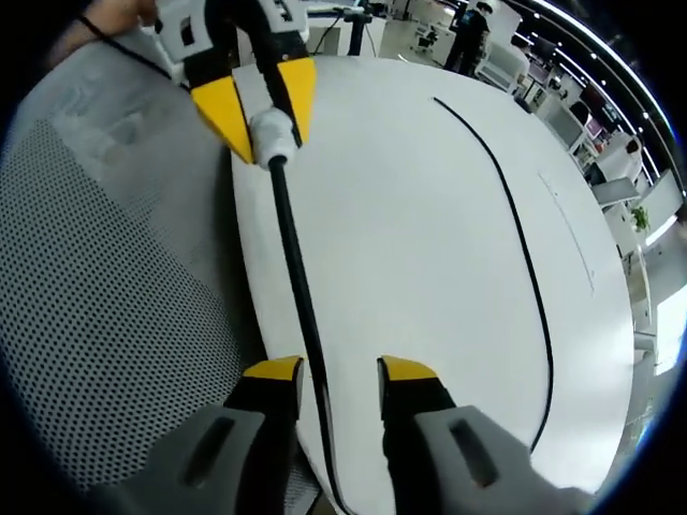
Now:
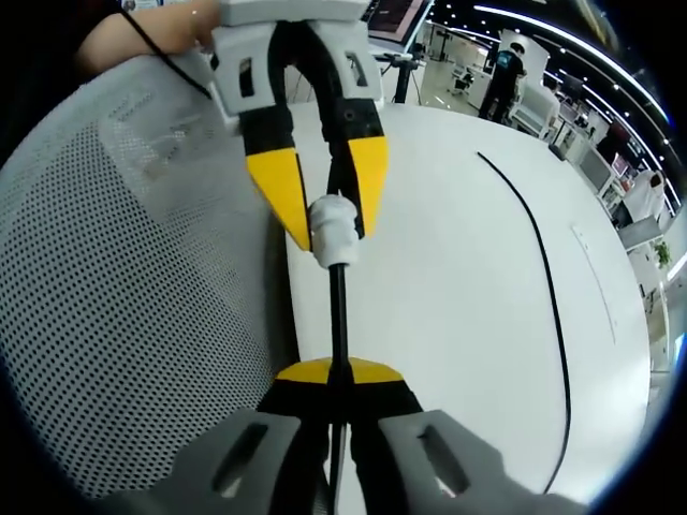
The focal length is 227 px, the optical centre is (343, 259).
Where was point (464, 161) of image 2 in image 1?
[421, 108]
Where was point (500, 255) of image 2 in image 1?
[462, 195]
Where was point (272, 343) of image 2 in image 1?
[228, 302]
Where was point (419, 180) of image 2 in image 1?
[371, 125]
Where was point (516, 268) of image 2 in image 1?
[481, 208]
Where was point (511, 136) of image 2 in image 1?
[472, 85]
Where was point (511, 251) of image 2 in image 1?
[474, 191]
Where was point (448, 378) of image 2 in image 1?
[415, 321]
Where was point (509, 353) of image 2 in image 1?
[480, 294]
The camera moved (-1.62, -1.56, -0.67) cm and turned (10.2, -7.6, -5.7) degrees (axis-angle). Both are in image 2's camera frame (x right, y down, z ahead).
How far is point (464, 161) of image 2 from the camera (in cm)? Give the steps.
Same point in image 1: (421, 108)
Lens distortion: too large to triangulate
Depth by eye ≈ 35.0 cm
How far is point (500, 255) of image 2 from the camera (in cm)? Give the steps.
Same point in image 1: (462, 195)
Lens distortion: too large to triangulate
Depth by eye ≈ 24.2 cm
